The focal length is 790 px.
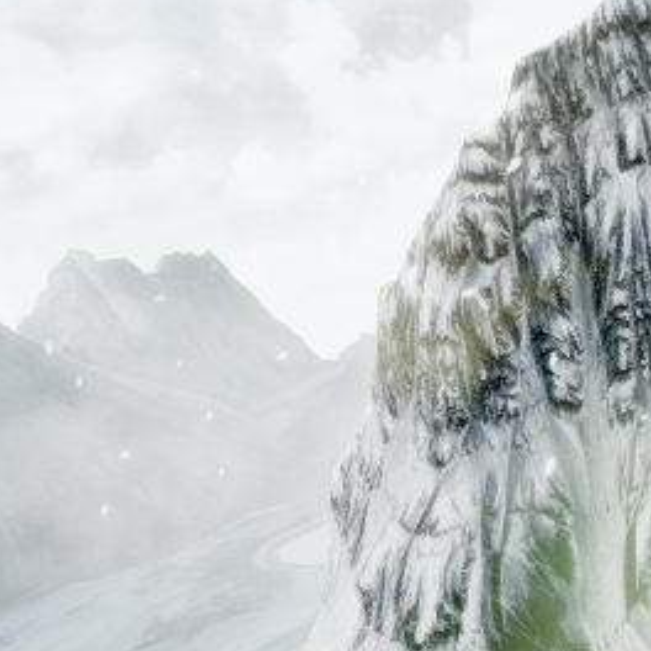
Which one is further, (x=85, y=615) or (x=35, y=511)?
(x=35, y=511)

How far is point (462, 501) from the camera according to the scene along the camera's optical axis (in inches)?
159

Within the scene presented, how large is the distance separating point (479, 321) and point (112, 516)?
1987 cm

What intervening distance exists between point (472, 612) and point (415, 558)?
547mm

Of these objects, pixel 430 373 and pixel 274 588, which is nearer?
pixel 430 373

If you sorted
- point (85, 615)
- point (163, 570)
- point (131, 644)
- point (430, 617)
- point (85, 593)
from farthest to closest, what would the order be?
1. point (85, 593)
2. point (163, 570)
3. point (85, 615)
4. point (131, 644)
5. point (430, 617)

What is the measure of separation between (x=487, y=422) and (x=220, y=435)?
87.0ft

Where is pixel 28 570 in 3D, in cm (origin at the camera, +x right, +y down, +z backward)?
(-715, 622, -2115)

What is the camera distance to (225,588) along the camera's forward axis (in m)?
13.8

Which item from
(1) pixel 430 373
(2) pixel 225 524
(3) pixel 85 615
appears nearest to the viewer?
(1) pixel 430 373

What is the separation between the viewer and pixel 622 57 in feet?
15.9

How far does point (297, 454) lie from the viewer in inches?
1313

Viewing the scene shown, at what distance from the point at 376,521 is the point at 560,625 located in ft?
5.64

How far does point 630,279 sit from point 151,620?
1134cm

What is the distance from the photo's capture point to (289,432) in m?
35.3

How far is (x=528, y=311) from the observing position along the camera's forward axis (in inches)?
172

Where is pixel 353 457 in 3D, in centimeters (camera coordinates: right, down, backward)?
(23, 98, -581)

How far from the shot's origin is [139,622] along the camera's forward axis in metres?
13.5

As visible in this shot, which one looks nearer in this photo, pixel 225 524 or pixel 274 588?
pixel 274 588

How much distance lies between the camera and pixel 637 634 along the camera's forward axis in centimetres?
308

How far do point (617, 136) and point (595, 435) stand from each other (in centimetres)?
185

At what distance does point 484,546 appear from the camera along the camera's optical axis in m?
3.70

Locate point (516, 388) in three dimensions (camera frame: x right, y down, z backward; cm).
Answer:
(107, 35, -427)
